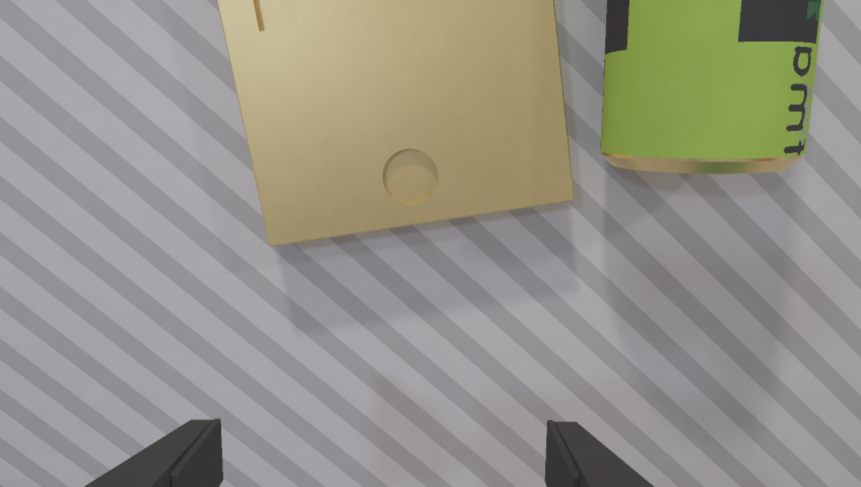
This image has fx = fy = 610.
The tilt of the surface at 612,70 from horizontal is 84 degrees.
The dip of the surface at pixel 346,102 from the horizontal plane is 0 degrees.
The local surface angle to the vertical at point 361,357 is 90 degrees.
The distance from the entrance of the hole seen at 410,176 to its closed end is 0.004 meters.
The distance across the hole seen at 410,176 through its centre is 0.021 meters.
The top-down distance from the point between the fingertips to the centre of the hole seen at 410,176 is 0.059 meters.
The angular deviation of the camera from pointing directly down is 13 degrees.
